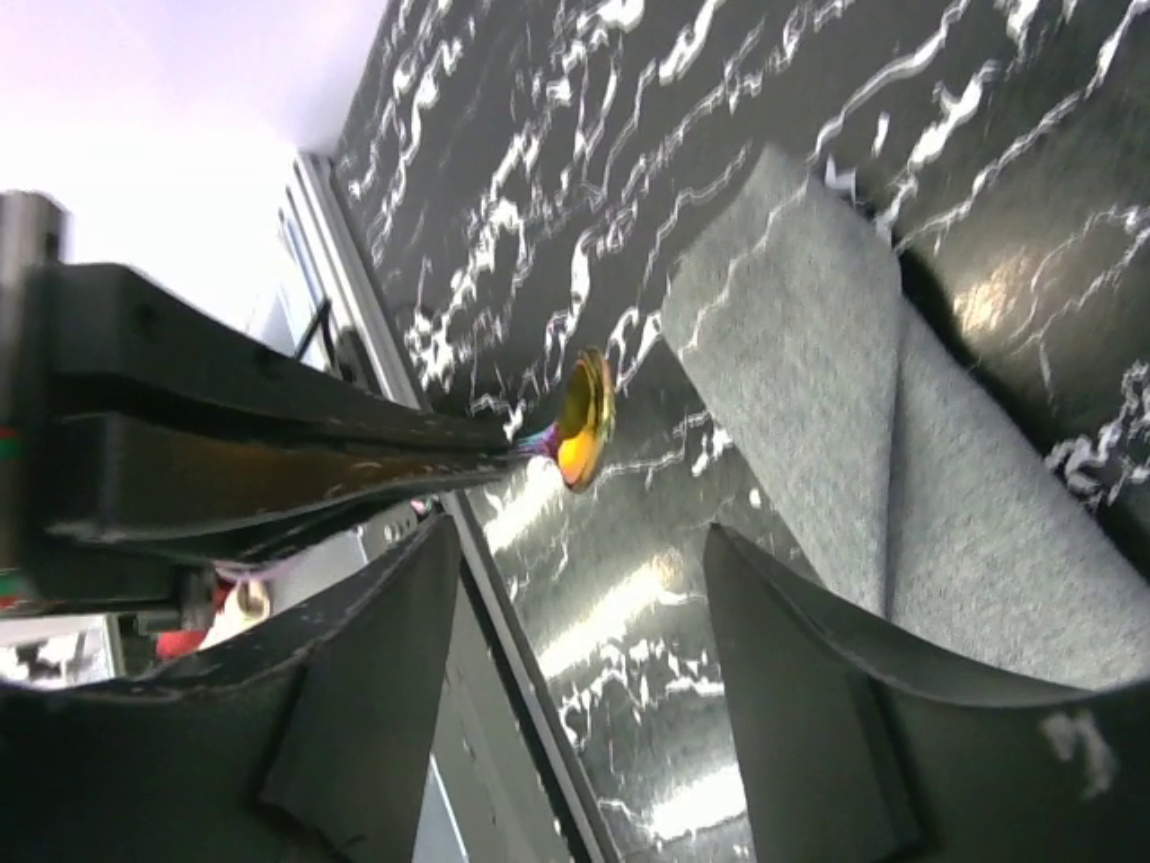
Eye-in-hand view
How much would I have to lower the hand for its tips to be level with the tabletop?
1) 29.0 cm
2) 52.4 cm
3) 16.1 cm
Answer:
3
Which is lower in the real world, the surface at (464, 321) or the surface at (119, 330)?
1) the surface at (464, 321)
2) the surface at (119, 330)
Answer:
1
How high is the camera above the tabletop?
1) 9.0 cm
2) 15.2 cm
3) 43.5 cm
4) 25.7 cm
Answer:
4
